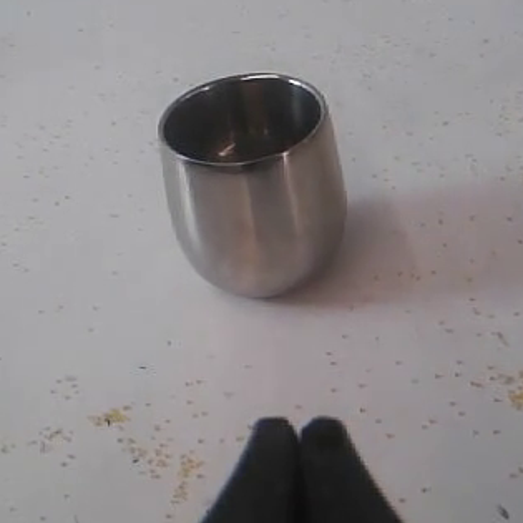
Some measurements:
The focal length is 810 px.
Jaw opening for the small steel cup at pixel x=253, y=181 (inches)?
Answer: My estimate is 2.8 inches.
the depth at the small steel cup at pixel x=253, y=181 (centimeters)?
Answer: Approximately 30.4 centimeters.
